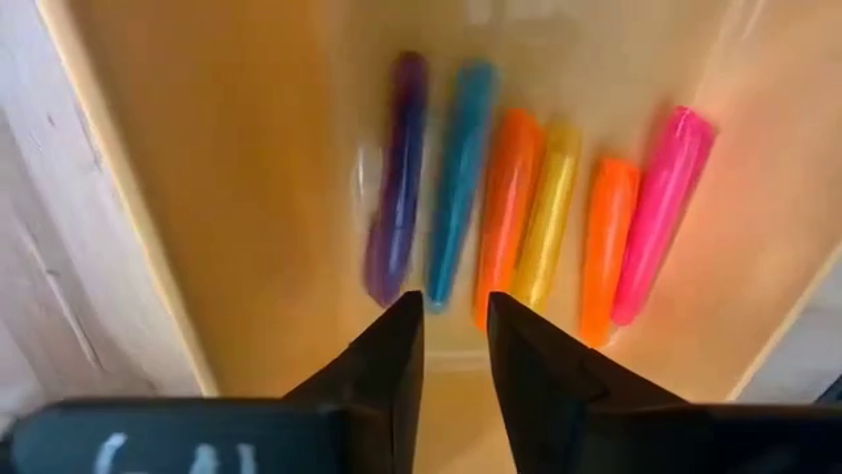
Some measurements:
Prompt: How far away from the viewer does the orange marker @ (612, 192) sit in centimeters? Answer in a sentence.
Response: The camera is separated from the orange marker @ (612, 192) by 13.7 cm.

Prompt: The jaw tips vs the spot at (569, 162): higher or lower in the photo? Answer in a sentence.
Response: The jaw tips are lower in the photo.

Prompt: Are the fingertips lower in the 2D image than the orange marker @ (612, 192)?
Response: Yes.

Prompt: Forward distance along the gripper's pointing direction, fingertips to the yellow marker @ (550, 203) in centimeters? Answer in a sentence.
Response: In the gripper's forward direction, the gap from the tips to the yellow marker @ (550, 203) measures 3.7 cm.

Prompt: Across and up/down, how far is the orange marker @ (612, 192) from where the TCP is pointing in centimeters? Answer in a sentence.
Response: The gripper is lined up with the orange marker @ (612, 192) once it moves 5.1 cm right and 2.3 cm up.

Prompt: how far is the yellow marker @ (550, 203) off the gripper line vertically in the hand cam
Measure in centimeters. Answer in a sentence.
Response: The TCP, moving up or down in the tool frame to center on the yellow marker @ (550, 203), needs to go 2.0 cm up.

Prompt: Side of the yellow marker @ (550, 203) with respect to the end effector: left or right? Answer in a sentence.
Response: Horizontally, the yellow marker @ (550, 203) is offset from the gripper to the right.

